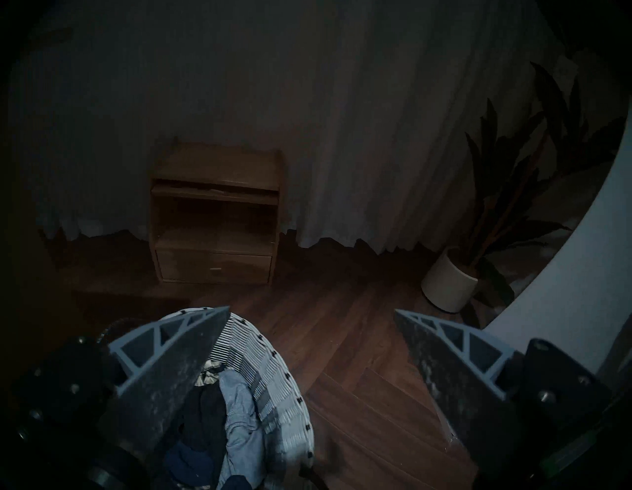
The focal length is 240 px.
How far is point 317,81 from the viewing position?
2.491 ft

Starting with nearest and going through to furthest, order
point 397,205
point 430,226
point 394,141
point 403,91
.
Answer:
point 403,91 < point 394,141 < point 397,205 < point 430,226

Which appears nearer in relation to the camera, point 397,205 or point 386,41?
point 386,41

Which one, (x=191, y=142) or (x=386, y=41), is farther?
(x=191, y=142)

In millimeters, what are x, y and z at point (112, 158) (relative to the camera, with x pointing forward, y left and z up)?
(760, 722, 305)

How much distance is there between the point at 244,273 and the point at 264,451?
55.1 cm

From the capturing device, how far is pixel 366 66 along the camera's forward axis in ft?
2.37

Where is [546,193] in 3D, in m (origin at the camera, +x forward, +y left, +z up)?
(0.845, -0.992, 0.211)

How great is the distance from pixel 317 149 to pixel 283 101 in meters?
0.21

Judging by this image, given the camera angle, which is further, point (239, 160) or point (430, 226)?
point (430, 226)

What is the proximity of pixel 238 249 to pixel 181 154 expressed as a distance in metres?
0.38

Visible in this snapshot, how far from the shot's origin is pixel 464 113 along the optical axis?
2.797 feet

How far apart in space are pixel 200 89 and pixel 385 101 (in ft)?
2.05

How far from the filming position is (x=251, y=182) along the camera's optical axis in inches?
28.66

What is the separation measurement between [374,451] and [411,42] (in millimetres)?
1213

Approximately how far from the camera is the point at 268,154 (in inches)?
36.06

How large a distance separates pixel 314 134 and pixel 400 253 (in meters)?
0.75

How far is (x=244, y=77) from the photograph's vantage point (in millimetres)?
717

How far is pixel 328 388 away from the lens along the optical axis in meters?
0.66

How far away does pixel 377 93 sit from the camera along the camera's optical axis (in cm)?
78.6

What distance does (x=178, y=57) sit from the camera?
0.63 meters

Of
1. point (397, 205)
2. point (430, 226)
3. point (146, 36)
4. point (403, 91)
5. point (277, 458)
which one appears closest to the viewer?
point (277, 458)

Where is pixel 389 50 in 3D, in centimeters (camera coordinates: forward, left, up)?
(69.5, -25.1, 62.5)
